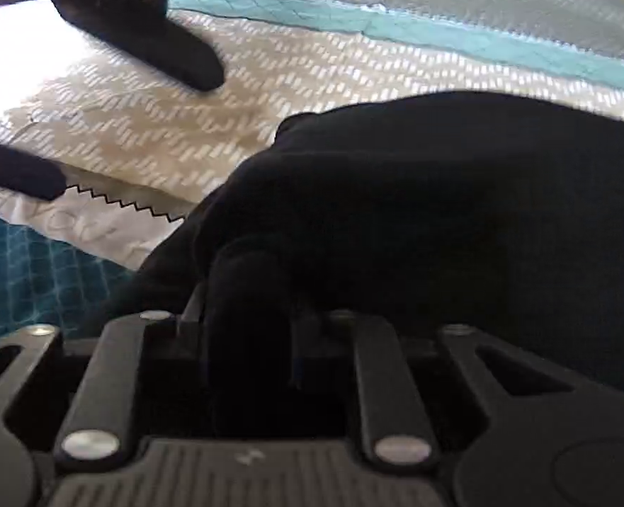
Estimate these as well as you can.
Query: Quick one: depth of the spot at pixel <110, 231>, in millimetres? No need to be exact. Reply in plain English.
Result: Seen from the camera, the spot at pixel <110, 231> lies at a depth of 230 mm.
Query: How far is the spot at pixel <566, 60> from where the picture was taken, in millimetres? No need to be exact. Reply in plain English.
Result: The picture puts the spot at pixel <566, 60> at a depth of 421 mm.
Query: What is the distance between the camera and the spot at pixel <292, 30>, in millimetres? No need to be exact. Reply in plain English.
Result: Looking through the camera, the spot at pixel <292, 30> is about 424 mm away.
Query: Along the viewing direction, how far away is the spot at pixel <144, 154>, in millimetres? No need to be exact. Reply in plain English.
Result: The z-distance from the camera to the spot at pixel <144, 154> is 281 mm.
Query: Okay, how far behind the spot at pixel <139, 364> does the spot at pixel <206, 154> sit, in millimetres? No need to be exact. Reply in plain English.
Result: Along the viewing axis, the spot at pixel <206, 154> lies beyond the spot at pixel <139, 364> by 207 mm.
Query: How far are the spot at pixel <120, 382> and the spot at pixel <110, 231> from each other, in millimetres? No need to be exact. Reply in plain English.
Result: The spot at pixel <110, 231> lies at a distance from the spot at pixel <120, 382> of about 175 mm.
Query: What distance separates the spot at pixel <139, 364> from the spot at pixel <144, 154>, in millimetres? No need to be exact. Reply in plain English.
Result: The estimated distance from the spot at pixel <144, 154> to the spot at pixel <139, 364> is 227 mm.
Query: How far from the camera would you say the spot at pixel <120, 382> is, in millimetres? No need to be exact. Reply in plain English.
Result: From where the picture was taken, the spot at pixel <120, 382> is about 70 mm away.
